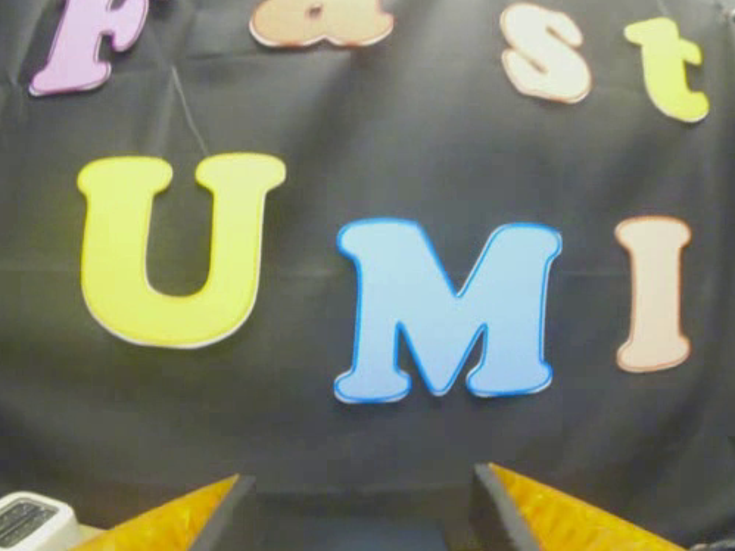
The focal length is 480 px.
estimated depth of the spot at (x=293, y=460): 71.4 centimetres
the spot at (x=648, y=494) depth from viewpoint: 77.4 centimetres
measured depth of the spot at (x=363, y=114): 70.4 centimetres
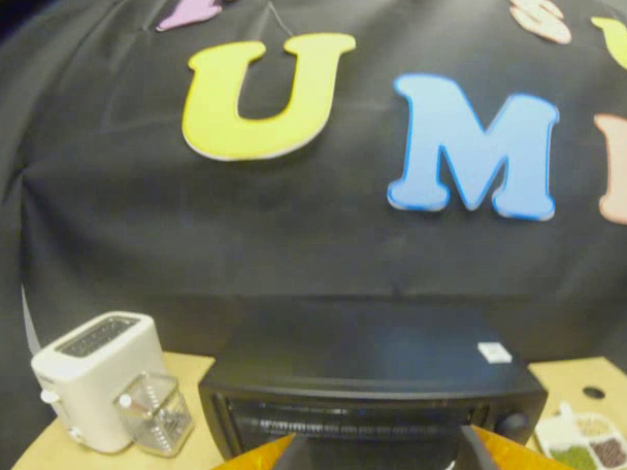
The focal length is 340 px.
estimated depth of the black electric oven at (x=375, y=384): 26.6 centimetres
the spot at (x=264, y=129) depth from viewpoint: 59.0 centimetres
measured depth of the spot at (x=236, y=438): 29.7 centimetres
